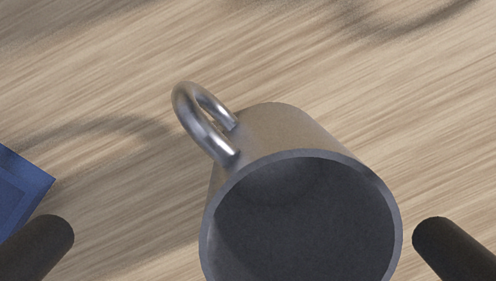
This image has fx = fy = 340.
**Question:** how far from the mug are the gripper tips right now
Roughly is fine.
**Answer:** 5 in

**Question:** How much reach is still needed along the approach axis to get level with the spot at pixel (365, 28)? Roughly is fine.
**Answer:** 5 in

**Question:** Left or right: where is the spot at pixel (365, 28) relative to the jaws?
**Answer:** right

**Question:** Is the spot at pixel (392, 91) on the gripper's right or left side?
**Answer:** right

